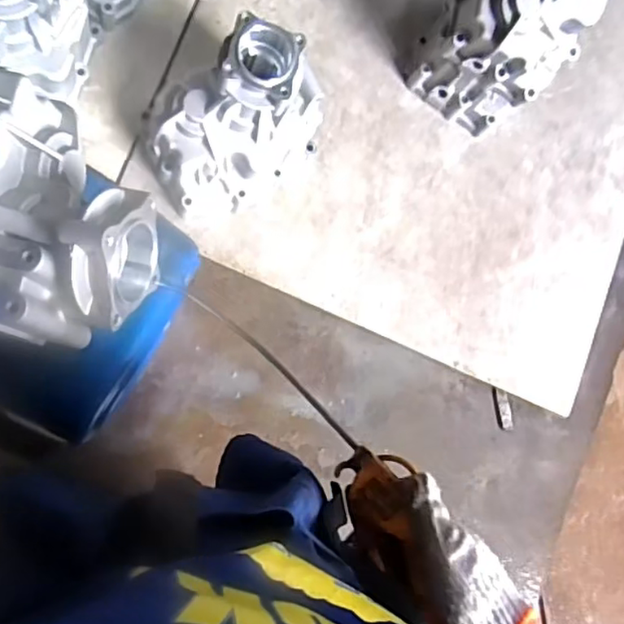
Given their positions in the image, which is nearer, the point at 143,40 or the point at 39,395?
the point at 39,395

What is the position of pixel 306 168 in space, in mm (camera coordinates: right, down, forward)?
(-15, -215, 987)

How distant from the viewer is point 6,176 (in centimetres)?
49.7

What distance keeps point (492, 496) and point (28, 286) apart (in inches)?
30.52

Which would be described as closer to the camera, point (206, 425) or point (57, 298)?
point (57, 298)

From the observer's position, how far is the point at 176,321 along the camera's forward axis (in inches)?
35.13

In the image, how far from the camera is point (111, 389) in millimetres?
626

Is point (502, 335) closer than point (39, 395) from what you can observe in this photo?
No

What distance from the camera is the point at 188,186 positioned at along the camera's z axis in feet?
2.88

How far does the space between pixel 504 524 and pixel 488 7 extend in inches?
28.73

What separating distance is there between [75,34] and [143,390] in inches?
19.07

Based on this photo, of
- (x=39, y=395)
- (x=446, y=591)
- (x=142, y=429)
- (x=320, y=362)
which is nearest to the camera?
(x=446, y=591)

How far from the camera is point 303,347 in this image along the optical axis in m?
0.95

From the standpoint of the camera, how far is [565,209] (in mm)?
1115

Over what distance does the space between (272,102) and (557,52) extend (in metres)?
0.42

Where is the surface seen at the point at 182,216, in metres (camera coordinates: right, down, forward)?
(-0.192, -0.137, 0.905)

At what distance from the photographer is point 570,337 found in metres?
1.07

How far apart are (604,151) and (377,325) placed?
1.669 feet

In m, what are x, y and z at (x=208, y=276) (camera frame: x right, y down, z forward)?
(-0.153, -0.050, 0.893)

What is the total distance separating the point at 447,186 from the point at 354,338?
0.29 meters

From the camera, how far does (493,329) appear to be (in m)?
1.04

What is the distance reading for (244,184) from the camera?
91.0cm

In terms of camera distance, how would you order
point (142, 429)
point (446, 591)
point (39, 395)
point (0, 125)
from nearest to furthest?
point (446, 591) < point (0, 125) < point (39, 395) < point (142, 429)
